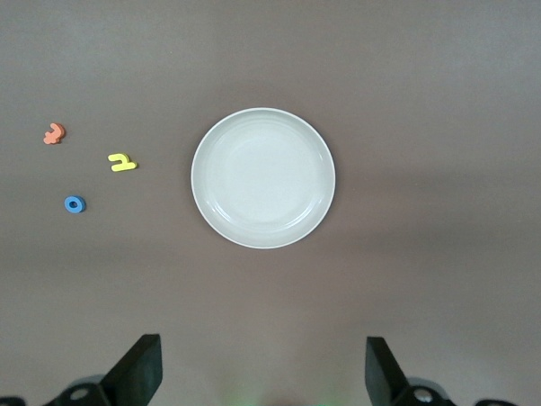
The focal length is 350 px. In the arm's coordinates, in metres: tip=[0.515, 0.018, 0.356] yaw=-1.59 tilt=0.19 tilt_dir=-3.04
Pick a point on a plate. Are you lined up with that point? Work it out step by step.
Plate: pixel (264, 171)
Spot straight below the gripper: (273, 185)
Offset right in the image ≈ -0.011 m
Offset up in the image ≈ 0.021 m
Image right, in the arm's axes = (cos(yaw), sin(yaw)) = (cos(-1.59), sin(-1.59)) = (-0.019, -1.000)
Image up, in the arm's axes = (-sin(yaw), cos(yaw)) = (1.000, -0.019)
Move = offset right × image right + offset up × image up = -0.011 × (-0.019, -1.000) + 0.021 × (1.000, -0.019) = (0.021, 0.011) m
Target = tip + move = (0.515, 0.018) + (0.021, 0.011) = (0.536, 0.029) m
Length of the move = √(0.021² + 0.011²) = 0.024 m
Lined up (within 0.02 m)? 0.024 ≥ 0.02, so no
